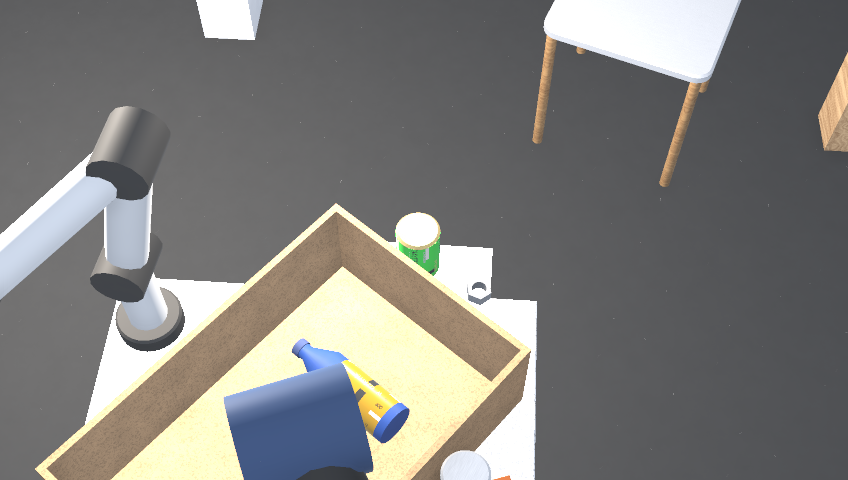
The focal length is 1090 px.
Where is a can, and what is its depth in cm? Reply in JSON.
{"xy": [420, 240], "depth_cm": 178.7}
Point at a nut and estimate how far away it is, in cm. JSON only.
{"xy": [478, 297], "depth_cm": 183.2}
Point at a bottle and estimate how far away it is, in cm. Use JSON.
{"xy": [368, 392], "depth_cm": 168.0}
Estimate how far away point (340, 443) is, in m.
0.815
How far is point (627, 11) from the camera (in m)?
2.784
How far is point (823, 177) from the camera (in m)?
3.068
